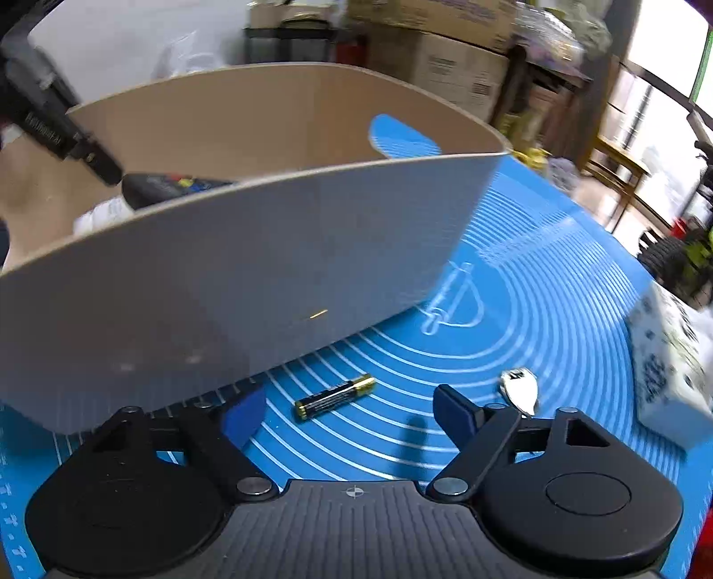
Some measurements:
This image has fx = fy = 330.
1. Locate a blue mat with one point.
[512, 356]
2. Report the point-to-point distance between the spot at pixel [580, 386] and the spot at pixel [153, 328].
25.7 cm
